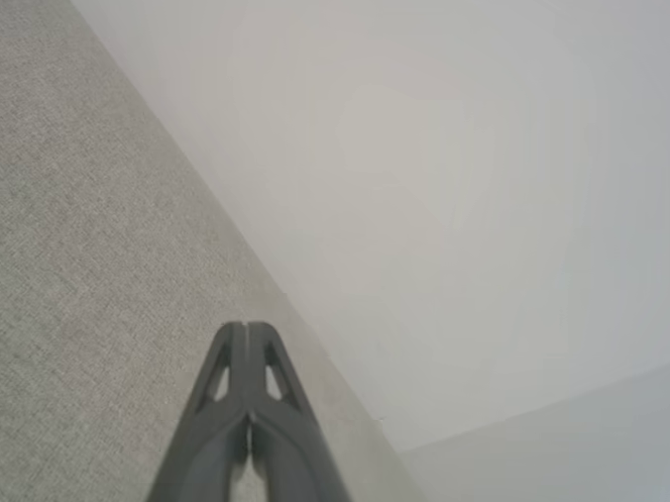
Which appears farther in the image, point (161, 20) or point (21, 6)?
point (161, 20)

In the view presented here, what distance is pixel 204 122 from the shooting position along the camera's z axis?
0.560 meters

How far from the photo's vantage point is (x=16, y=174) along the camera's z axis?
0.705 feet

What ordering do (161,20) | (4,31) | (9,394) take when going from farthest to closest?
(161,20) → (4,31) → (9,394)

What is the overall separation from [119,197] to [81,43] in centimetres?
15.4

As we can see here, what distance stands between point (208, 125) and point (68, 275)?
0.383 meters

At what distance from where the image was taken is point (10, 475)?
156 millimetres

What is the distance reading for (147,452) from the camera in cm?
21.6

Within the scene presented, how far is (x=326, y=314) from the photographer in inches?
28.29

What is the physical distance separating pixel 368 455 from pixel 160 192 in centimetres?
29.0

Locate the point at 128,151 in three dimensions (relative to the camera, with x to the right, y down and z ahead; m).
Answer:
(-0.145, -0.070, 0.325)

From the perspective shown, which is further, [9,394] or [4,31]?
[4,31]

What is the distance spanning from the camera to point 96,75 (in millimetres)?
341

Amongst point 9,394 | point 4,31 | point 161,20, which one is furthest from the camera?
point 161,20

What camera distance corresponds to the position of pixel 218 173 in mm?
598

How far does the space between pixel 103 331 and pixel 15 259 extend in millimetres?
54

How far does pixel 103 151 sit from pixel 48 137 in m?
0.046

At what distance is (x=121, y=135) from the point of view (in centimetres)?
32.7

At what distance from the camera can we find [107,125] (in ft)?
1.045

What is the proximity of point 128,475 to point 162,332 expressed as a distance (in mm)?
82

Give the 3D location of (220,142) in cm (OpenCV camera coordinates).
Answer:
(-13.8, -13.2, 57.4)

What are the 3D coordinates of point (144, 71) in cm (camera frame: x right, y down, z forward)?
(-21.5, -20.5, 52.6)
